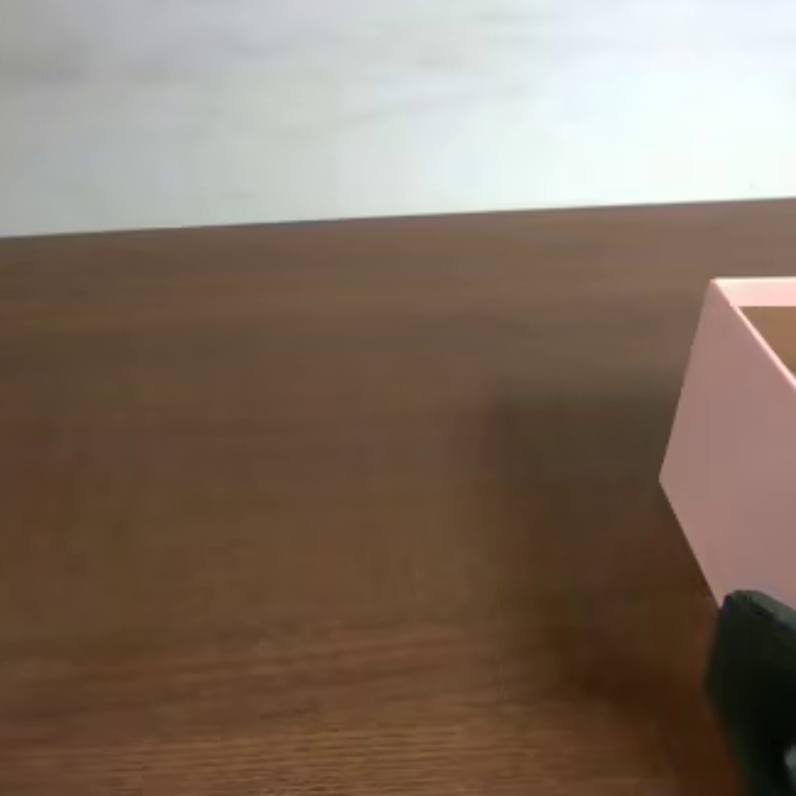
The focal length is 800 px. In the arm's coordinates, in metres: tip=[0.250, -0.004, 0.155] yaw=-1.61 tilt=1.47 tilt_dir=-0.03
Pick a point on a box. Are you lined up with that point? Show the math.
Box: pixel (780, 478)
Spot straight below the gripper: below the picture
Offset right in the picture ~ 0.140 m
Offset up in the picture ~ 0.135 m
Picture right, in the arm's axes = (cos(yaw), sin(yaw)) = (cos(-1.61), sin(-1.61)) = (-0.039, -0.999)
Picture up, in the arm's axes = (-sin(yaw), cos(yaw)) = (0.999, -0.039)
Move = offset right * picture right + offset up * picture up = 0.140 * (-0.039, -0.999) + 0.135 * (0.999, -0.039) = (0.129, -0.145) m
Goal = tip + move = (0.250, -0.004) + (0.129, -0.145) = (0.379, -0.149) m
Distance to move = sqrt(0.129**2 + (-0.145)**2) = 0.194 m
Lined up (within 0.02 m)? 0.194 >= 0.02, so no
